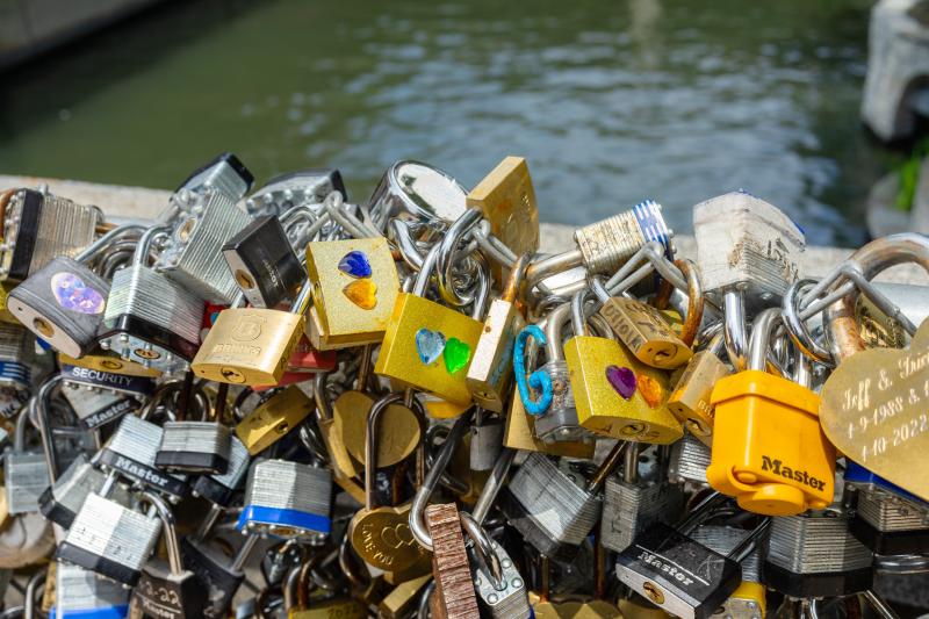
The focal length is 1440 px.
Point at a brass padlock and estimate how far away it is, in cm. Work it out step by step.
Pixel: (430, 339)
Edge pixels: (430, 390), (434, 246)
Apparent size = √((434 − 430)² + (390 − 246)²) = 144 px
Real size ≈ 6.5 cm
Depth = focal length × real size / apparent size = 1440 × 6.5 / 144 = 65.0 cm
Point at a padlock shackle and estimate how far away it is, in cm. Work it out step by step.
Pixel: (430, 477)
Edge pixels: (410, 531), (472, 407)
Apparent size = √((472 − 410)² + (531 − 407)²) = 139 px
Real size ≈ 6.6 cm
Depth = focal length × real size / apparent size = 1440 × 6.6 / 139 = 68.4 cm
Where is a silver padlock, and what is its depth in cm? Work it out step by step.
Pixel: (151, 315)
Edge pixels: (139, 239), (167, 372)
Apparent size = √((167 − 139)² + (372 − 239)²) = 136 px
Real size ≈ 6.6 cm
Depth = focal length × real size / apparent size = 1440 × 6.6 / 136 = 69.9 cm
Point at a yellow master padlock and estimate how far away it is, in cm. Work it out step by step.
Pixel: (769, 438)
Edge pixels: (755, 319), (785, 515)
Apparent size = √((785 − 755)² + (515 − 319)²) = 198 px
Real size ≈ 8.0 cm
Depth = focal length × real size / apparent size = 1440 × 8.0 / 198 = 58.2 cm
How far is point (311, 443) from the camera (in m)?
0.75
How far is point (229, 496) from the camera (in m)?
0.75
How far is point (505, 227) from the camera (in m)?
0.72
